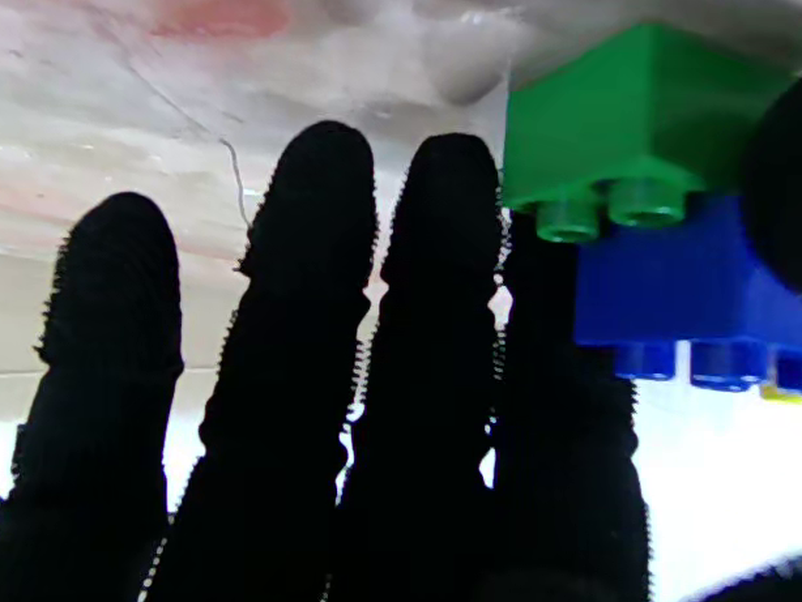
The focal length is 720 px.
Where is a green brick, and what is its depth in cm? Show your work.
Pixel: (628, 127)
Edges: (508, 207), (760, 64)
Span in the image = √((760 - 508)² + (207 - 64)²) = 290 px
Actual span ≈ 3.8 cm
Depth = focal length × actual span / span in the image = 720 × 3.8 / 290 = 9.4 cm
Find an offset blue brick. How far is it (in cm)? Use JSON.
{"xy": [675, 281], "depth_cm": 9.6}
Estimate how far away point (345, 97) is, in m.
0.124
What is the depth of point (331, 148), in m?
0.106
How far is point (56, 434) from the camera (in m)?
0.097
